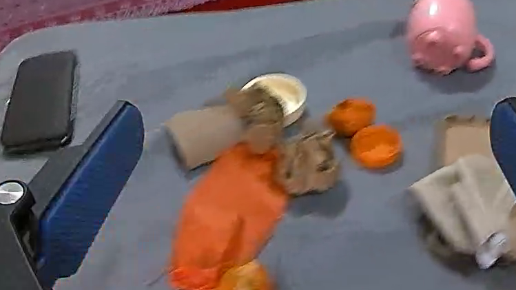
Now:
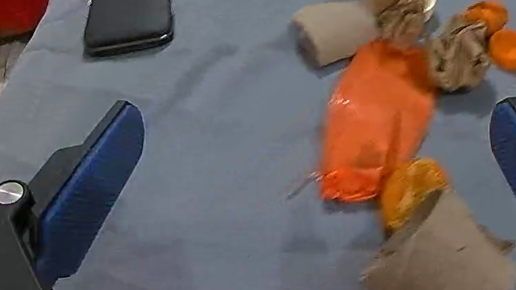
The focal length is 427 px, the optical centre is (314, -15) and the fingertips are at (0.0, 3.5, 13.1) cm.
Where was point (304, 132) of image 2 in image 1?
[165, 230]
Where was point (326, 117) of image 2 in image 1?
[179, 220]
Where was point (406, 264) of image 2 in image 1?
out of view
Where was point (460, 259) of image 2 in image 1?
out of view
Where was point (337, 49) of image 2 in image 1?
[203, 154]
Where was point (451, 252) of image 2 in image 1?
out of view
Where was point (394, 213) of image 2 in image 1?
out of view
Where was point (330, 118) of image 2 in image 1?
[181, 222]
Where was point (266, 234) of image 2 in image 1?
out of view
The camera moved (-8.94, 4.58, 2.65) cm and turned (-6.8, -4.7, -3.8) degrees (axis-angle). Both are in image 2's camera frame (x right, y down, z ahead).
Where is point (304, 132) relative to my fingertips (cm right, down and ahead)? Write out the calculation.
Same point in image 1: (165, 230)
Lens distortion: too large to triangulate
Estimated depth ≈ 26.2 cm
Right of the camera ≈ -0.7 cm
Down from the camera ≈ 9.4 cm
From the fingertips = (right, down, depth) − fingertips = (-0.7, 9.4, 26.2) − (0.0, 3.5, 13.1) = (-0.7, 5.9, 13.1) cm
Between the fingers? no
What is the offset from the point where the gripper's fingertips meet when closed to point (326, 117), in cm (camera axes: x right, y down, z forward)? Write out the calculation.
Same point in image 1: (179, 220)
Lens distortion: too large to triangulate
Estimated depth ≈ 25.2 cm
Right of the camera ≈ 0.7 cm
Down from the camera ≈ 8.1 cm
From the fingertips = (right, down, depth) − fingertips = (0.7, 8.1, 25.2) − (0.0, 3.5, 13.1) = (0.7, 4.6, 12.1) cm
Between the fingers? no
